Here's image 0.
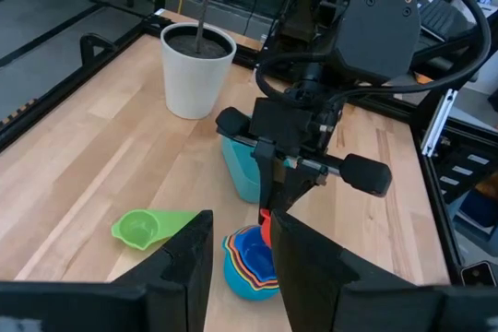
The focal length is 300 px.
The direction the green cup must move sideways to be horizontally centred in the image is right.
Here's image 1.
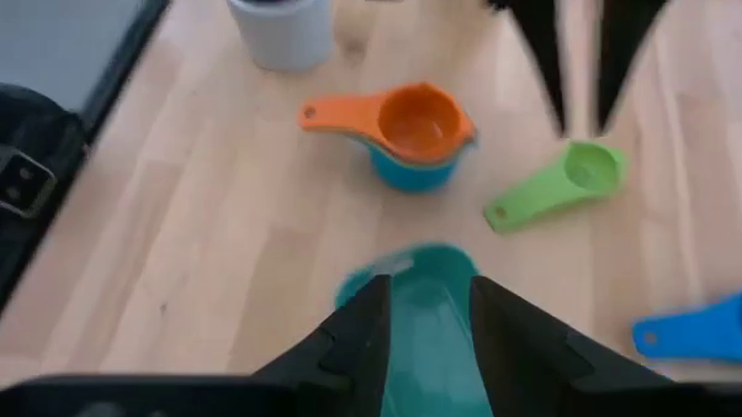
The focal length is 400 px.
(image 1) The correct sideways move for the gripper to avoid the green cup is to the left.
